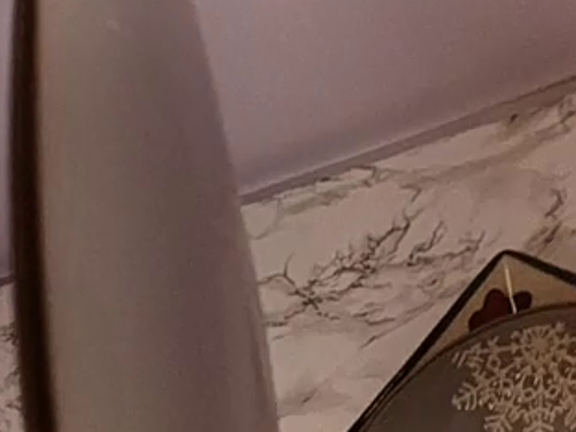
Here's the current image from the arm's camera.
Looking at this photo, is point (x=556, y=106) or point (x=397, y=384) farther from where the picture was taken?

point (x=556, y=106)

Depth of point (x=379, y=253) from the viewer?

approximately 0.420 m

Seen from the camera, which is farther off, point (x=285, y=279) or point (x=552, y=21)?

point (x=285, y=279)

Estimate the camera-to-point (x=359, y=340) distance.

approximately 0.387 m

